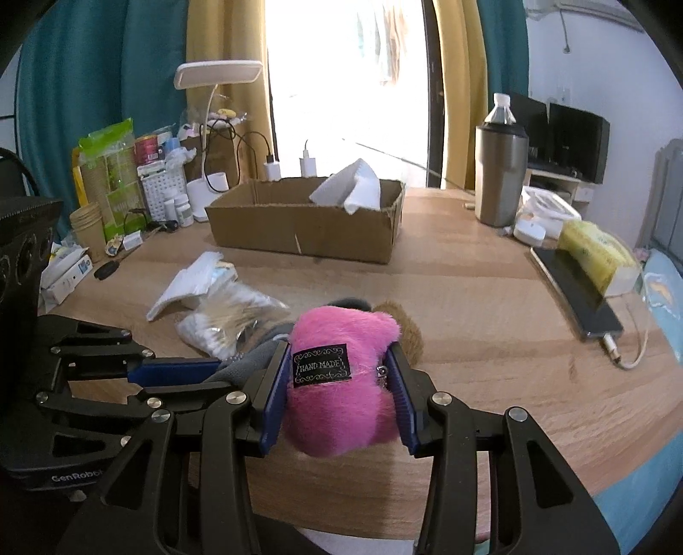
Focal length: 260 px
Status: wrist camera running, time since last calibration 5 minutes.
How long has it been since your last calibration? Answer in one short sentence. It has been 5 minutes since my last calibration.
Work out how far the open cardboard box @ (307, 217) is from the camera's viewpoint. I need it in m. Around 0.281 metres
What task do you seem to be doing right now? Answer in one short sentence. I seem to be picking up or moving a fuzzy pink item on a wooden table.
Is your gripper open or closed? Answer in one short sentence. It is partly closed, with its jaws gripping something between them.
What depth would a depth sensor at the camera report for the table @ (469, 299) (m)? Around 0.234 metres
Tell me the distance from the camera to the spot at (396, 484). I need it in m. Around 0.112 metres
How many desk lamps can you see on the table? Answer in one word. One
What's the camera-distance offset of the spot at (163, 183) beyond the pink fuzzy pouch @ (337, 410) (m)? Around 0.347 metres
